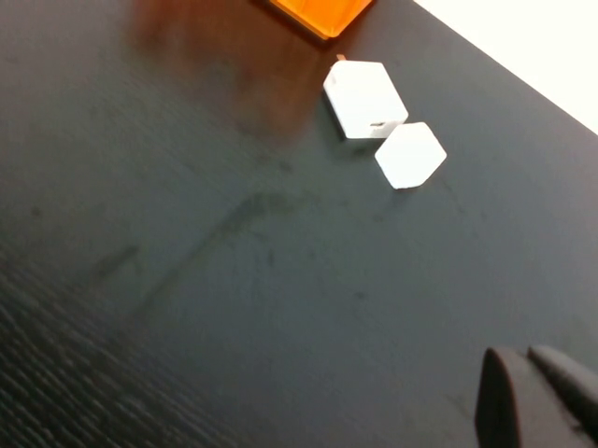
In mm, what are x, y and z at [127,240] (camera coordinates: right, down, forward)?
(-94, 2, 314)

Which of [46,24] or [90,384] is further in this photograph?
[46,24]

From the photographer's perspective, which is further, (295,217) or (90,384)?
(295,217)

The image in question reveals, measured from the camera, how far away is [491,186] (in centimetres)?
46.7

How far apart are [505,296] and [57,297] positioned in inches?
11.53

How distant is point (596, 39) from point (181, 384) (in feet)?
1.649

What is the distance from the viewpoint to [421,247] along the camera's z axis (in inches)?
15.68

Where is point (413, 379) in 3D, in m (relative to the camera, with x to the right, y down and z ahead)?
(0.069, 0.085, 0.336)

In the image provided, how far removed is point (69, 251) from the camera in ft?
0.979

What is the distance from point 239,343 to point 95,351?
73mm

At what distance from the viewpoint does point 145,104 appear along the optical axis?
0.372 metres

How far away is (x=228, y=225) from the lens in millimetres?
346

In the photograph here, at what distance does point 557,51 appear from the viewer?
22.14 inches

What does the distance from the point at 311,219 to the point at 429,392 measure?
12.9 centimetres

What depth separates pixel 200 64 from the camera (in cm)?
41.3

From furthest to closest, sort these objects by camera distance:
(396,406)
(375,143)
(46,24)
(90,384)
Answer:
(375,143) > (46,24) > (396,406) > (90,384)

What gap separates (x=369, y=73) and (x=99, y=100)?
0.655 feet

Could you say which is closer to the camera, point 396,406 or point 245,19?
point 396,406

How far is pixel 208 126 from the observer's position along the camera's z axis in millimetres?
384

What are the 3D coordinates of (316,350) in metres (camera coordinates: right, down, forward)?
(0.011, 0.065, 0.322)

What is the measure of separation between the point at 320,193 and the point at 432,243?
0.088 m

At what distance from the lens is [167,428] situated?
26.9 cm

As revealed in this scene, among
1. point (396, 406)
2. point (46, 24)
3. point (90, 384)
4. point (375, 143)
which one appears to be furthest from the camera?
point (375, 143)
